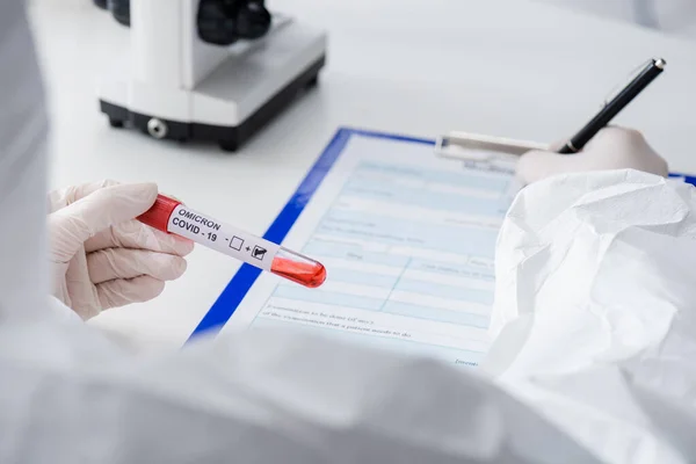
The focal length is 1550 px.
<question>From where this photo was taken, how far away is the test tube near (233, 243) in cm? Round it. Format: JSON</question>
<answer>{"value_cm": 85}</answer>
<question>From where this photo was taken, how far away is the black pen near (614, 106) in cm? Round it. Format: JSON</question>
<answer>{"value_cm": 99}</answer>
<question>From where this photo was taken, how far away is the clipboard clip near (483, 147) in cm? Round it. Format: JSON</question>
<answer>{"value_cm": 104}</answer>
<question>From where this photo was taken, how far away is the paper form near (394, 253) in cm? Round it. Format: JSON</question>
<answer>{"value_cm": 95}</answer>
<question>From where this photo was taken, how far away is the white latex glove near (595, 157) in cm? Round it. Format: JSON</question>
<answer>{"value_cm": 97}</answer>
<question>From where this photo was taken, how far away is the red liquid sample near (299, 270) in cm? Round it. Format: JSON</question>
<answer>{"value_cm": 86}</answer>
